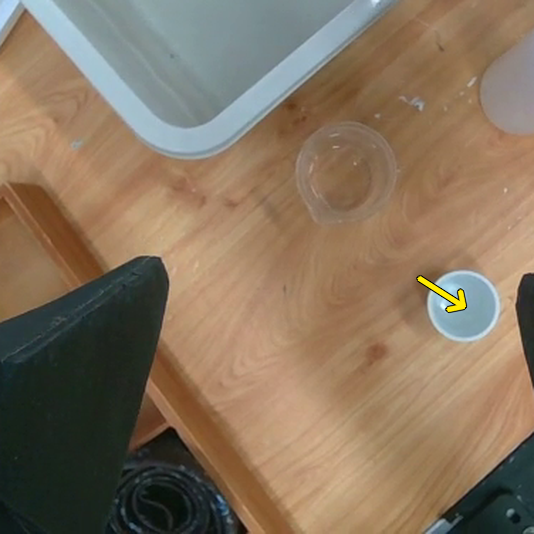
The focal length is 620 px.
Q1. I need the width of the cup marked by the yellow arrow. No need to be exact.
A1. About 46 mm

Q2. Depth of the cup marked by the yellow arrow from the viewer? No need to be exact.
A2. About 401 mm

